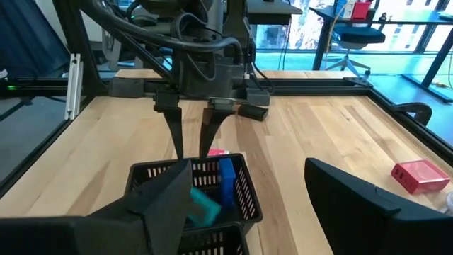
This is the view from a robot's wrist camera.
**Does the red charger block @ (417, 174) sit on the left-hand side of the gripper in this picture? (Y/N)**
N

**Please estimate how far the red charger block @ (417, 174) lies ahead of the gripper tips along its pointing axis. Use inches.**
The red charger block @ (417, 174): 8.0 inches.

